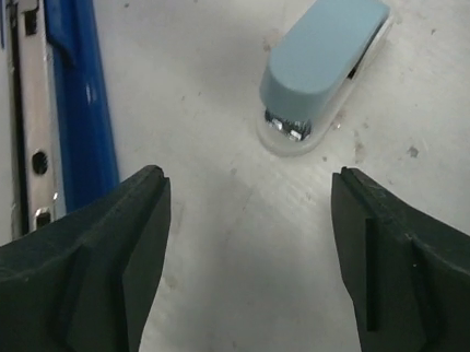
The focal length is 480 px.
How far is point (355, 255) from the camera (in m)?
0.121
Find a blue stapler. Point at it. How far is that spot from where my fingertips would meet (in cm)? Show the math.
Where the fingertips would meet: at (250, 175), depth ≈ 14.9 cm
Blue stapler: at (65, 167), depth ≈ 16.8 cm
Ahead = object depth - fingertip depth = 16.8 - 14.9 = 1.9 cm
Right of the fingertips ≈ -6.6 cm
Down from the fingertips ≈ 0.0 cm
Distance = sqrt(ahead^2 + right^2 + down^2) = sqrt(1.9^2 + (-6.6)^2 + 0.0^2) = 6.9 cm
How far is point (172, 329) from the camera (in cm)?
17.1
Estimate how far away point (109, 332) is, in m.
0.092
